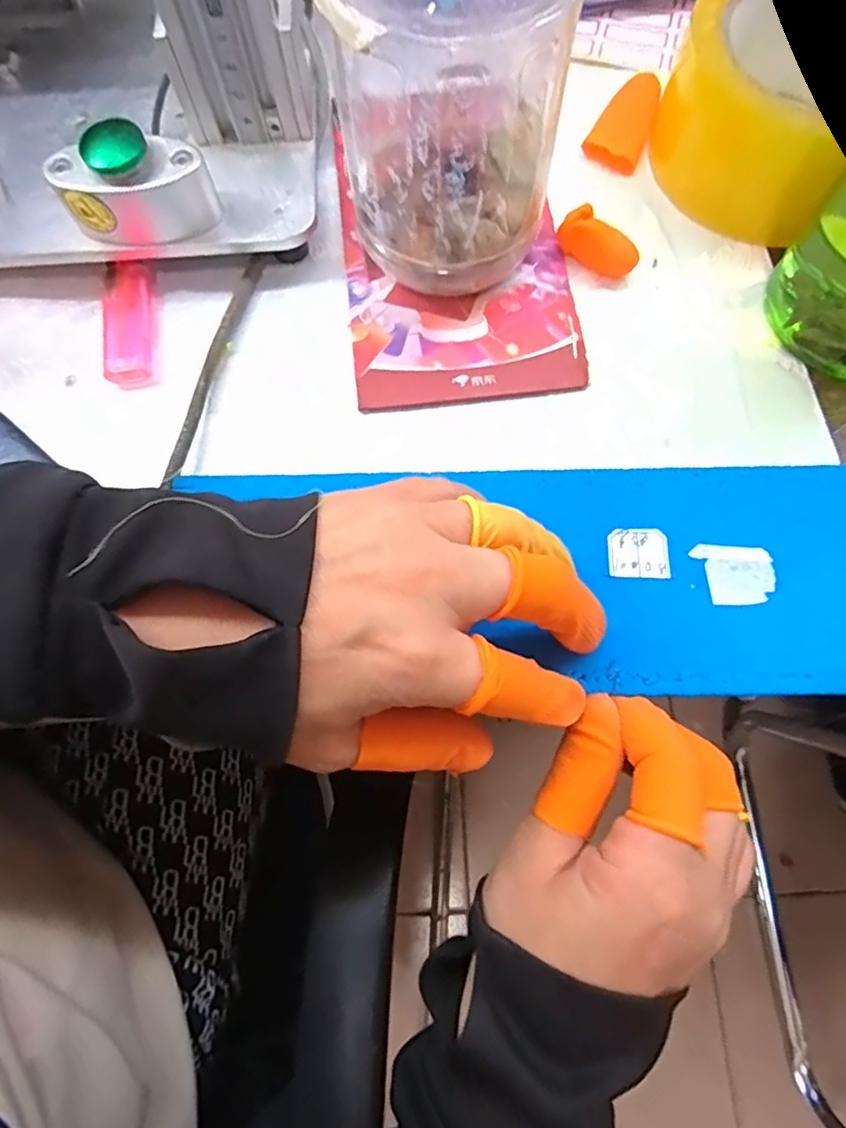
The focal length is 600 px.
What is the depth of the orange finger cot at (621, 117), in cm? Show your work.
Endpoints: (650, 72), (603, 166)
True span ≈ 4.7 cm
Span in pixels = sqrt((650 - 603)^2 + (166 - 72)^2) = 105 px
Distance from the camera = focal length * true span / span in pixels = 600 * 4.7 / 105 = 26.9 cm
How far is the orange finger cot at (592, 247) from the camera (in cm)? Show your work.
Endpoints: (564, 218), (628, 274)
True span ≈ 3.5 cm
Span in pixels = sqrt((628 - 564)^2 + (274 - 218)^2) = 85 px
Distance from the camera = focal length * true span / span in pixels = 600 * 3.5 / 85 = 24.7 cm
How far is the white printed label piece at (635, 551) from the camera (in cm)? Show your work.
Endpoints: (607, 554), (669, 554)
True span ≈ 2.1 cm
Span in pixels = 669 - 607 = 62 px
Distance from the camera = focal length * true span / span in pixels = 600 * 2.1 / 62 = 20.3 cm
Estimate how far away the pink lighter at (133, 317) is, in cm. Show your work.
Endpoints: (130, 260), (130, 390)
True span ≈ 5.4 cm
Span in pixels = 390 - 260 = 130 px
Distance from the camera = focal length * true span / span in pixels = 600 * 5.4 / 130 = 24.9 cm
